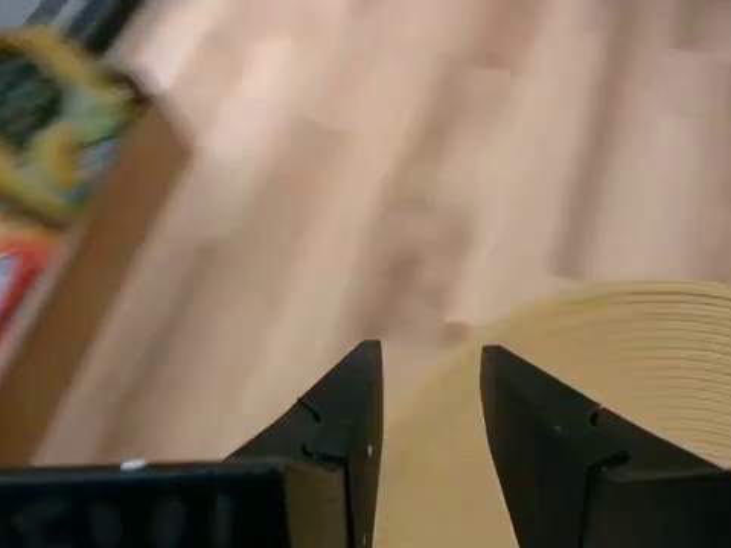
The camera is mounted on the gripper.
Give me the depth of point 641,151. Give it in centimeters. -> 28.5 centimetres
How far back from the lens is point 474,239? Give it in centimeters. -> 27.3 centimetres
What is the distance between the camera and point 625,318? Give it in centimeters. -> 24.9 centimetres
